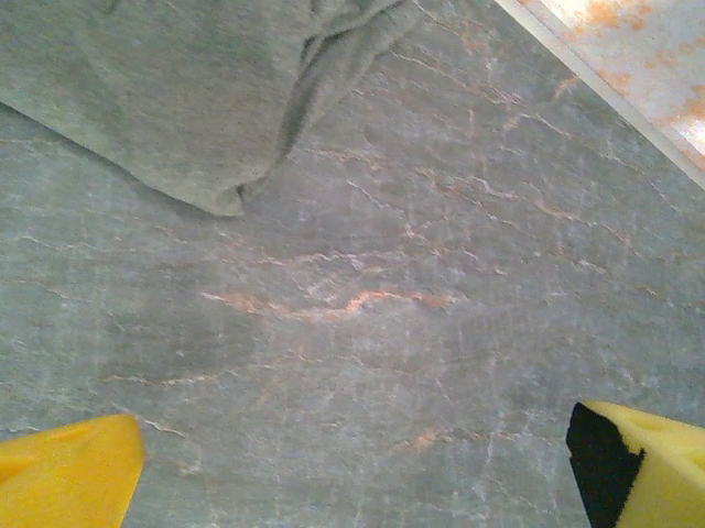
Operator: Give the depth of the spot at pixel (313,156) relative to the camera. In inches, please.
Robot: 11.3
Operator: Give the depth of the spot at pixel (603,107) relative to the camera. In inches, please.
Robot: 15.6
Operator: Give the depth of the spot at pixel (68,21) relative to the camera. In inches, please.
Robot: 8.3
Operator: Give the depth of the spot at pixel (478,288) relative to the camera. In inches, please.
Robot: 13.2
Operator: Give the depth of the spot at pixel (202,222) relative to the camera. In inches, please.
Robot: 10.2
